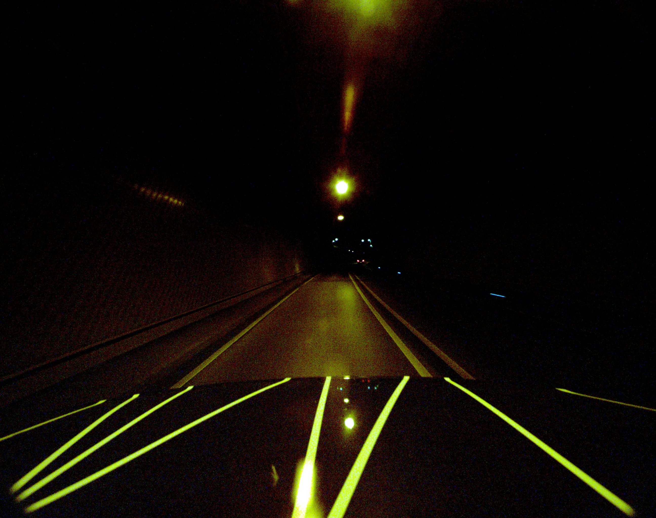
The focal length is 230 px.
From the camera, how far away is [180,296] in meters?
5.07

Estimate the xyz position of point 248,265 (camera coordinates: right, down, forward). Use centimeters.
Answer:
(-320, 17, 910)

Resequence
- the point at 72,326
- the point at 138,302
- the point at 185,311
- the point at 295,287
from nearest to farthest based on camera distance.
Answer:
the point at 72,326, the point at 138,302, the point at 185,311, the point at 295,287

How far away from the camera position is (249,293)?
29.3 ft

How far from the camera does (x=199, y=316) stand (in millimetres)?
5810

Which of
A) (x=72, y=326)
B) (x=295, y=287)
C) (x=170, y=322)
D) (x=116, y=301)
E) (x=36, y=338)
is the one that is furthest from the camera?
(x=295, y=287)

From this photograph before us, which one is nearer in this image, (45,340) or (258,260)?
(45,340)

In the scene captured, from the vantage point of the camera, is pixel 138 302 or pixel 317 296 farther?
pixel 317 296

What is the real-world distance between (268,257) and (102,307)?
838 cm

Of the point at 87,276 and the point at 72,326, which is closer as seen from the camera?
the point at 72,326

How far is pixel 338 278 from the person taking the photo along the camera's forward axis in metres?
17.5

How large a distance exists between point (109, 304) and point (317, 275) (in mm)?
19399

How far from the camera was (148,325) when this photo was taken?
4174 millimetres

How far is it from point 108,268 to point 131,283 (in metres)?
0.47

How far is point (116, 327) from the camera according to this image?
357cm

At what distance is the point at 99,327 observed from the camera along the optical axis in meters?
3.32

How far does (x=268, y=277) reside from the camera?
456 inches

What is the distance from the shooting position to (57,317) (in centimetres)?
282

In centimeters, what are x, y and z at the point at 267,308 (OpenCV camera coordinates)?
(-216, 164, 802)

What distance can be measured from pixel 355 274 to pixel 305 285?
260 inches

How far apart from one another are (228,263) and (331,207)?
7733 mm

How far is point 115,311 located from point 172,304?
1.26 m

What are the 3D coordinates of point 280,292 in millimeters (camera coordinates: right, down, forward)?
(-2301, 1479, 10932)
